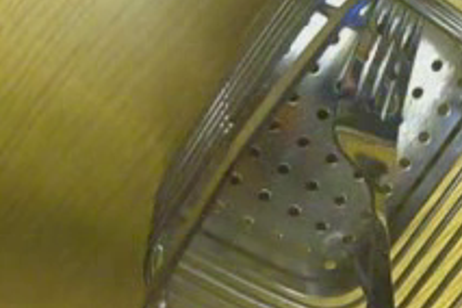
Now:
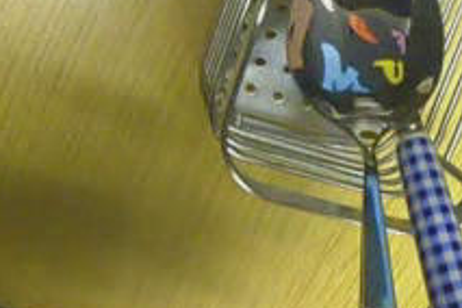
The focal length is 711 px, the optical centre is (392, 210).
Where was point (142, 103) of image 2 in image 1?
[89, 185]
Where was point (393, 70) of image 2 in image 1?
moved
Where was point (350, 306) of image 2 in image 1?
out of view
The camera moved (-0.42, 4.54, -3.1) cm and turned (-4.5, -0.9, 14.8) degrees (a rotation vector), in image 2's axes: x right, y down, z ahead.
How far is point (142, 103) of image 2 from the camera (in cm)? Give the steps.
Match in image 1: (89, 185)
Lens distortion: too large to triangulate
Depth ≈ 25.4 cm
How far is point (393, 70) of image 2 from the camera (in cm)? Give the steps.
Match in image 1: it moved, so can't triangulate
Depth ≈ 16.7 cm
